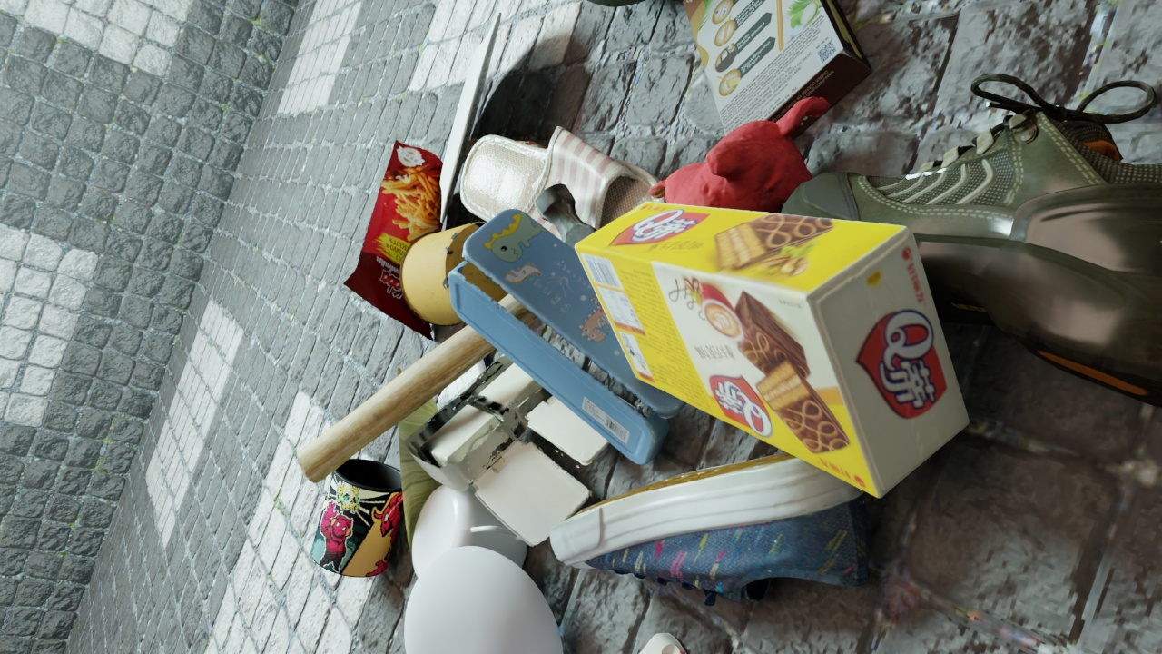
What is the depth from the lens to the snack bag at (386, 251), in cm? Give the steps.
Edge pixels: (402, 142), (388, 316)
Real size across the line of sight ≈ 20.5 cm
Apparent size = √((402 − 388)² + (316 − 142)²) = 175 px
Focal length ≈ 830 px
Distance from the camera = focal length × real size / apparent size = 830 × 20.5 / 175 = 97.2 cm
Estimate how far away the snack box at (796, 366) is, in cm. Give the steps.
Edge pixels: (580, 240), (963, 429)
Real size across the line of sight ≈ 23.4 cm
Apparent size = √((963 − 580)² + (429 − 240)²) = 427 px
Distance from the camera = focal length × real size / apparent size = 830 × 23.4 / 427 = 45.5 cm
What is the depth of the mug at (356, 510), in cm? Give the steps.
Edge pixels: (376, 461), (346, 575)
Real size across the line of sight ≈ 12.8 cm
Apparent size = √((376 − 346)² + (575 − 461)²) = 118 px
Distance from the camera = focal length × real size / apparent size = 830 × 12.8 / 118 = 90.0 cm
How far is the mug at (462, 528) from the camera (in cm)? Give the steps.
Edge pixels: (411, 544), (527, 545)
Real size across the line of sight ≈ 9.9 cm
Apparent size = √((527 − 411)² + (545 − 544)²) = 116 px
Distance from the camera = focal length × real size / apparent size = 830 × 9.9 / 116 = 70.8 cm
